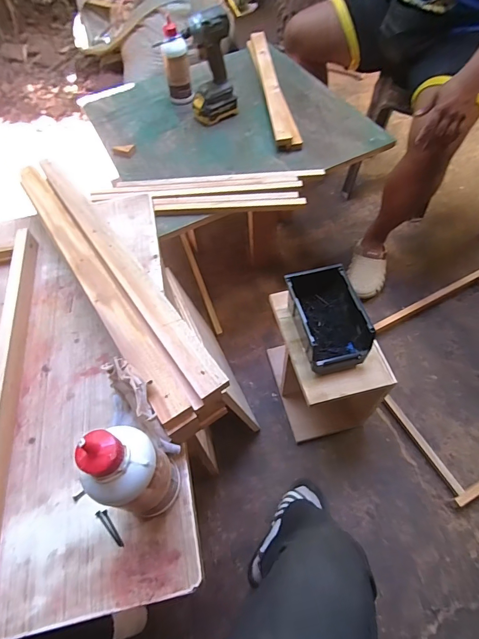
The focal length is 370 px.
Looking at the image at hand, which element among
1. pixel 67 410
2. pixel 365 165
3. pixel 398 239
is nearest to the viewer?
pixel 67 410

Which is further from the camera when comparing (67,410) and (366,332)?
(366,332)

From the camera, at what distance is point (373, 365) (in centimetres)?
80.5

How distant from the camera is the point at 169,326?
0.502 m

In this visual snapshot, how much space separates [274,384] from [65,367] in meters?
0.692

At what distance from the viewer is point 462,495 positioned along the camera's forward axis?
36.07 inches

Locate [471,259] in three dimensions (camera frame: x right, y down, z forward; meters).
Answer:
(0.886, -0.230, 1.411)

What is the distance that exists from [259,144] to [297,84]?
1.064 feet

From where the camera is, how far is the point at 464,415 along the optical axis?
1056 millimetres

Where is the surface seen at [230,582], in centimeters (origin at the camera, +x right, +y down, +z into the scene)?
(-2.1, 60.3, 84.9)

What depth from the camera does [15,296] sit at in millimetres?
594

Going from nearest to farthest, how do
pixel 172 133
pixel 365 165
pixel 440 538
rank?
pixel 440 538 < pixel 172 133 < pixel 365 165

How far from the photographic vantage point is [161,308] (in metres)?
0.517

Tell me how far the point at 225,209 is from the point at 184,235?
0.629 m

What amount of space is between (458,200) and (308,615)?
5.303ft

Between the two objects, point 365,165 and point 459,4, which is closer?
point 459,4

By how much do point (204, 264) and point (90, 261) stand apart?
77.1 centimetres

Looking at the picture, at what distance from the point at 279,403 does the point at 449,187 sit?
1.281 meters

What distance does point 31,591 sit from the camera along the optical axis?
1.356 ft

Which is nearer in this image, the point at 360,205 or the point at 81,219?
the point at 81,219

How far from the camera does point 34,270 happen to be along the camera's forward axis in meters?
0.678

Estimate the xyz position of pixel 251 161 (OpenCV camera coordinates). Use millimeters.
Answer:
(30, -409, 956)

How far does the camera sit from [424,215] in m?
1.488
